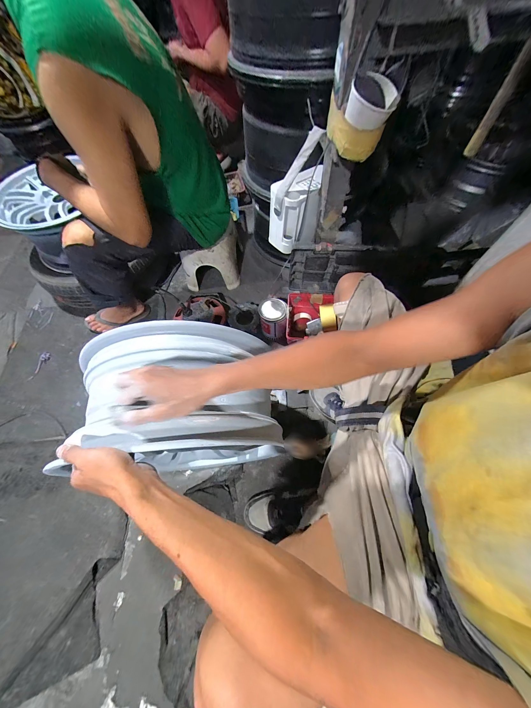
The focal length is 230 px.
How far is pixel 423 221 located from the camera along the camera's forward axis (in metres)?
0.97

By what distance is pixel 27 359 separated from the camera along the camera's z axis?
34.94 inches

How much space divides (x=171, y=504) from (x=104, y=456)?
100mm

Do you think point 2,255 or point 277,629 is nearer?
point 277,629

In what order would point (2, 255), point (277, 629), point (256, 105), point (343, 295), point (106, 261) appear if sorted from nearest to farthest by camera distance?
point (277, 629) < point (343, 295) < point (106, 261) < point (256, 105) < point (2, 255)

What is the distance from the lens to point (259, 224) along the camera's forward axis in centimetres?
97.9

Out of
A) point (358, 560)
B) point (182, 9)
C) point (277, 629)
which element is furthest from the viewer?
point (182, 9)

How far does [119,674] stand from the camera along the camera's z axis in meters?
0.51

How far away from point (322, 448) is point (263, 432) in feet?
1.14

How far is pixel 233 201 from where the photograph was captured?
3.753 feet

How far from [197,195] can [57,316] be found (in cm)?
83.1

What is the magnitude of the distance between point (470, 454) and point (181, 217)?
2.684 feet

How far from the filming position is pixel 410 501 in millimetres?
330

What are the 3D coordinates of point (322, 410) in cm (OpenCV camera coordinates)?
(18.6, 18.3, 72.8)

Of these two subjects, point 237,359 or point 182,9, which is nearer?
point 237,359

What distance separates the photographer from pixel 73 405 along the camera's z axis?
79.2cm

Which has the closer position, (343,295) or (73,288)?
(343,295)

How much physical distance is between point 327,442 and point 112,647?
0.71 metres

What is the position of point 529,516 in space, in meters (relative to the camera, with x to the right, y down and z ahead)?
(0.172, 0.106, 0.147)

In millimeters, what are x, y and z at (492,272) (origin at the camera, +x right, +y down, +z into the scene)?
(211, -75, 209)

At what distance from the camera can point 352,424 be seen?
1.467 feet

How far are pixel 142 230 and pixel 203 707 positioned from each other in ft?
2.50

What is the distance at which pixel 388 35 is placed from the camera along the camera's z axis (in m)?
0.34
